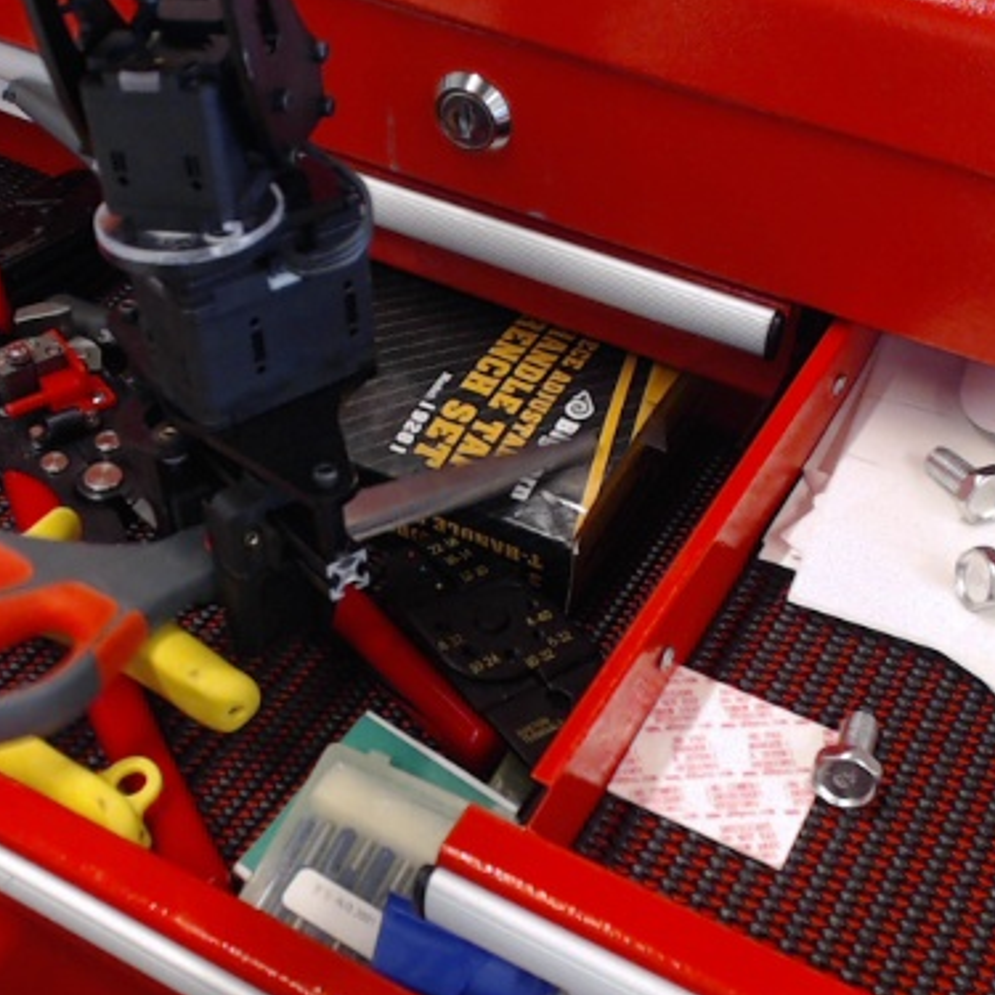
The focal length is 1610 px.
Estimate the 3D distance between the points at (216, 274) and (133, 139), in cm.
3.1
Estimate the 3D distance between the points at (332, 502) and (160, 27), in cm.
10.1
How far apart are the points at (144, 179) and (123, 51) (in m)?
0.02
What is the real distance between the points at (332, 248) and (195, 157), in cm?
4.1
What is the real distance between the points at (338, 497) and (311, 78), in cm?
8.7
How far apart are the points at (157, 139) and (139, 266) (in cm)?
2.6
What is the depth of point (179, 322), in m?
0.34
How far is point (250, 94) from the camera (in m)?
0.31
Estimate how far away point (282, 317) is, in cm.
34.6
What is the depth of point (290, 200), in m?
0.34
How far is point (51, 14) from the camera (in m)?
0.31
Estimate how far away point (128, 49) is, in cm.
31.5
